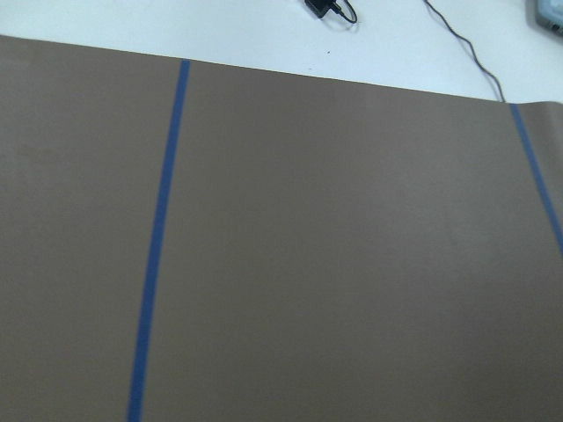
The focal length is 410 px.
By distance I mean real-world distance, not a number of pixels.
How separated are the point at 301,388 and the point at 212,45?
1.707ft

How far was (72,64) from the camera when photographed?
44.0 cm

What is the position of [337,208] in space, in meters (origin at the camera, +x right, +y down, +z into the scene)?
(0.055, -0.005, 0.407)

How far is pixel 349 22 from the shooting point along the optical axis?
0.706 m

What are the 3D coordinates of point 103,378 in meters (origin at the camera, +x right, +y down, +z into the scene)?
(-0.136, 0.126, 0.312)

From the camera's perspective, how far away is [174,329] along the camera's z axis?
1.099 ft

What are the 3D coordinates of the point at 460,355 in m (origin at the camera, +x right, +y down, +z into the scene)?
(0.156, 0.124, 0.357)

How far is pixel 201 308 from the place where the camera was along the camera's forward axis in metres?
0.345

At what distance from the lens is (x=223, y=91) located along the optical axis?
1.490 feet

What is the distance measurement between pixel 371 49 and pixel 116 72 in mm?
427

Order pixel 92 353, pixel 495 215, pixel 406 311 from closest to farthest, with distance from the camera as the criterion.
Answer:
pixel 92 353 < pixel 406 311 < pixel 495 215

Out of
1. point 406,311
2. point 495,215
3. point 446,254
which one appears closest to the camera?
point 406,311

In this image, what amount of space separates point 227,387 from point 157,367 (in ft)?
0.185

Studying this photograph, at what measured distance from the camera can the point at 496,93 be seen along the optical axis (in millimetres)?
682

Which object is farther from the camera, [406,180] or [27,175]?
[406,180]

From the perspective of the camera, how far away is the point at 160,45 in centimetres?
61.9

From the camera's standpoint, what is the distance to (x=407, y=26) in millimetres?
730

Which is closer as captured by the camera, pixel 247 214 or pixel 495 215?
pixel 247 214

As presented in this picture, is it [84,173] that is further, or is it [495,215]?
[495,215]

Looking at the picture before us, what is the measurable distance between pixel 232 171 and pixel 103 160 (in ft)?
0.407

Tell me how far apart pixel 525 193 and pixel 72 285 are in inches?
18.25

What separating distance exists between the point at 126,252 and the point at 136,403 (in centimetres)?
12.3

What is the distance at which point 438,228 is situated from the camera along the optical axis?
0.414m
